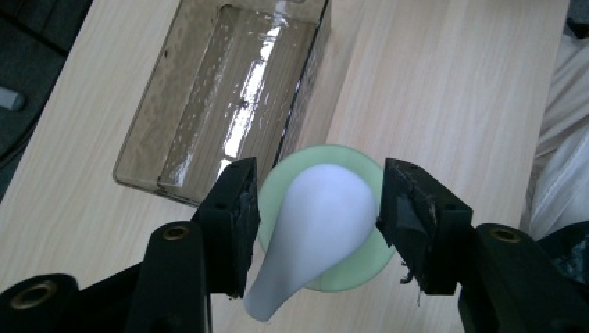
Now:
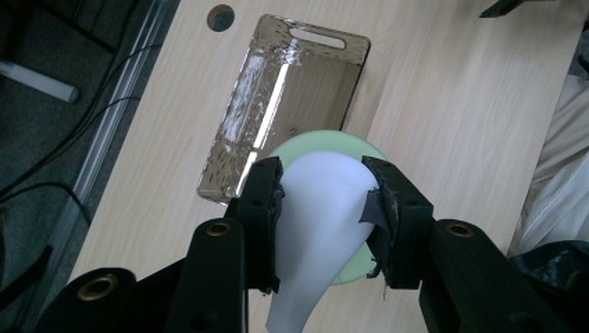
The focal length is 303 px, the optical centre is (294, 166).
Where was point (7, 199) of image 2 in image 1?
out of view
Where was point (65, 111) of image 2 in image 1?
[9, 120]
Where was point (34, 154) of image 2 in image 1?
out of view
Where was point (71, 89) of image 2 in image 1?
[15, 95]
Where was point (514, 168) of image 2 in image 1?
[514, 136]
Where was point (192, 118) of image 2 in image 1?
[122, 95]
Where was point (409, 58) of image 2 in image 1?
[381, 15]
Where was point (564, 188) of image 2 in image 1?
[575, 158]
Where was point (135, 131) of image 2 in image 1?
[51, 113]
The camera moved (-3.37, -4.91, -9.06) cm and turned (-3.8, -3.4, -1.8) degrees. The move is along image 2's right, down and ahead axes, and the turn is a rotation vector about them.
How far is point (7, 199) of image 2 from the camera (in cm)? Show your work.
In image 1: out of view, so can't triangulate
Depth ≈ 128.0 cm
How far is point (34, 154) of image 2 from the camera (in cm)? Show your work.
In image 1: out of view, so can't triangulate
Depth ≈ 127.7 cm
